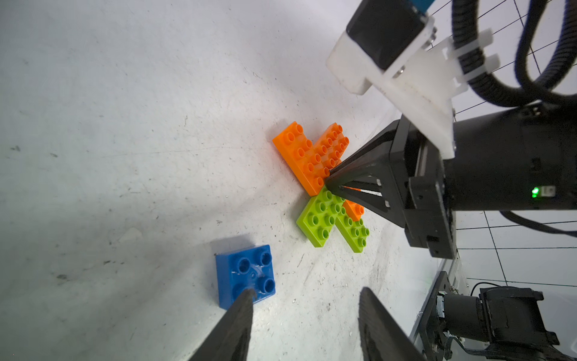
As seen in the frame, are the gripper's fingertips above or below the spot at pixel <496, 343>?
above
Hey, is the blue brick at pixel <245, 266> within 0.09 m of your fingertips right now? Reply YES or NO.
YES
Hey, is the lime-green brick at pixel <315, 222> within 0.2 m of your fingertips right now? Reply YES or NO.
YES
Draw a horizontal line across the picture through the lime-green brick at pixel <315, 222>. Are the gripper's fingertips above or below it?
below
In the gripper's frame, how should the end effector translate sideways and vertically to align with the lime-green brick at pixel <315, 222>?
right: 0.019 m and down: 0.026 m
